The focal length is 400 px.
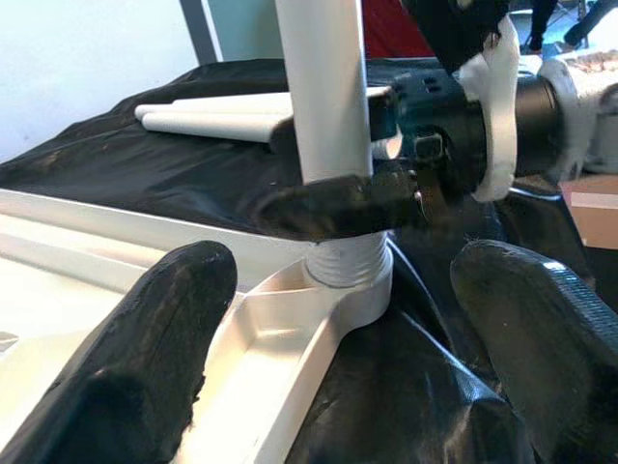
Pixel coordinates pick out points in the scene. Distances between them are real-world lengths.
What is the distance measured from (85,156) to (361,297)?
0.456 meters

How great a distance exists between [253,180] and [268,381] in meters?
0.226

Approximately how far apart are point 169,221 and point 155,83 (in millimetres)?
647

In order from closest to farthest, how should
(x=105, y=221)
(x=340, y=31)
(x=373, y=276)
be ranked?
(x=340, y=31) < (x=373, y=276) < (x=105, y=221)

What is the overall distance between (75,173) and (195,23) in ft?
1.876

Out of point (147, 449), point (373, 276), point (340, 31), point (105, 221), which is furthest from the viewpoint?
point (105, 221)

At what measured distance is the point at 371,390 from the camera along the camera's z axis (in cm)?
18.5

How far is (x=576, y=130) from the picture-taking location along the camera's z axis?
17.1cm

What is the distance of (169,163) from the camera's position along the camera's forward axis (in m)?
0.436

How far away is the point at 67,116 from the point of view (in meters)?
0.644

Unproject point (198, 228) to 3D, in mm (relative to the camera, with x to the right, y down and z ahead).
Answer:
(-80, -3, 270)

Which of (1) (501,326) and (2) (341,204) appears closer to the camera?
(1) (501,326)

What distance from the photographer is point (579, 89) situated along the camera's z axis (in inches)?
6.44

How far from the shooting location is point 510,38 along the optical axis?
0.464ft

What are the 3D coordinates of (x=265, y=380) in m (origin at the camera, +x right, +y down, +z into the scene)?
(-0.023, 0.071, 0.186)

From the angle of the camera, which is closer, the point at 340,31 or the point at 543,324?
the point at 543,324

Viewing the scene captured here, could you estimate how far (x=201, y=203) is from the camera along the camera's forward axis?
1.142ft

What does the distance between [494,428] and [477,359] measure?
0.035 metres

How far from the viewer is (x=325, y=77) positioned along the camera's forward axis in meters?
0.164

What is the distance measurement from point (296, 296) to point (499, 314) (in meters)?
0.140

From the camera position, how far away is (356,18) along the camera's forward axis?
0.519ft

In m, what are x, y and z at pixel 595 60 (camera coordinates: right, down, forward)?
(0.122, -0.074, 0.166)

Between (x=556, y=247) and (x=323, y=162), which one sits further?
(x=556, y=247)
